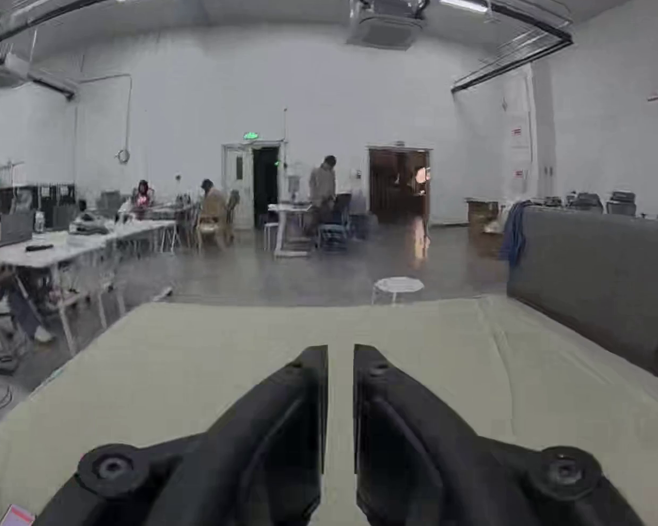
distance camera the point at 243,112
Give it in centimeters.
635.1 cm

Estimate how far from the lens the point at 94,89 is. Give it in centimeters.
560.1 cm

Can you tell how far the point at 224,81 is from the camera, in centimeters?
610.0 cm

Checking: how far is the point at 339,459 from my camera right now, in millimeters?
604 mm

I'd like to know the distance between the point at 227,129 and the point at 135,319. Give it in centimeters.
636.5 cm

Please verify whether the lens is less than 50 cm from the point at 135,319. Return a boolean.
False

